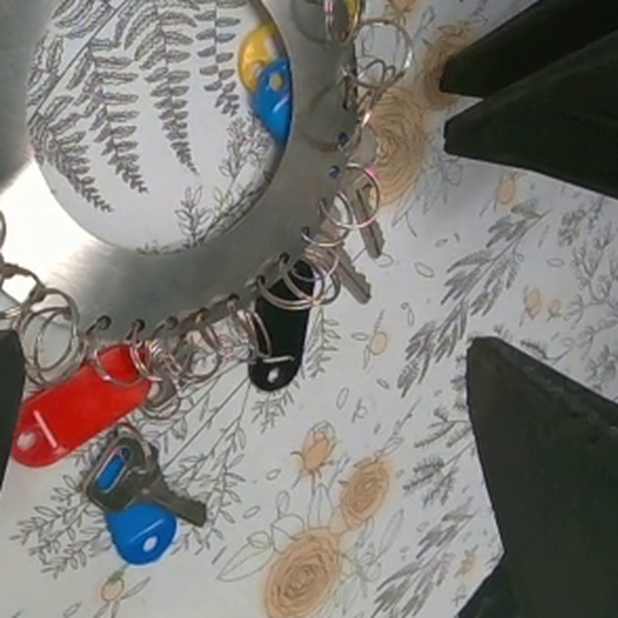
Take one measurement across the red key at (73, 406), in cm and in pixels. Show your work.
Real size ≈ 2.0 cm
Edge pixels: (59, 383), (93, 437)
Size in the image = √((93 - 59)² + (437 - 383)²) = 64 px
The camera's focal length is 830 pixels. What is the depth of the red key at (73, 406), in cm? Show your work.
Distance from the camera = focal length × real size / size in the image = 830 × 2.0 / 64 = 25.9 cm
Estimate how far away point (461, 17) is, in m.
0.310
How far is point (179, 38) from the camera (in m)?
0.241
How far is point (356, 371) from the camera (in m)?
0.319
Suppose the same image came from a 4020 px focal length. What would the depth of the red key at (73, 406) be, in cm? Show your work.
Distance from the camera = focal length × real size / size in the image = 4020 × 2.0 / 64 = 125.6 cm
